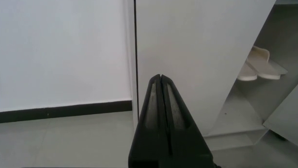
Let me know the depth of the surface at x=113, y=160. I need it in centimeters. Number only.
70.6
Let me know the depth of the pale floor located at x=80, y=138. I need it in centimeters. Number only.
77.1
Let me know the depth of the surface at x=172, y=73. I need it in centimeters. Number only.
37.0
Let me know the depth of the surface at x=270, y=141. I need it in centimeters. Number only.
79.9
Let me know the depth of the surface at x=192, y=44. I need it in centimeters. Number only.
33.0
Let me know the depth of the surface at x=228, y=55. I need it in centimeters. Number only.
36.8
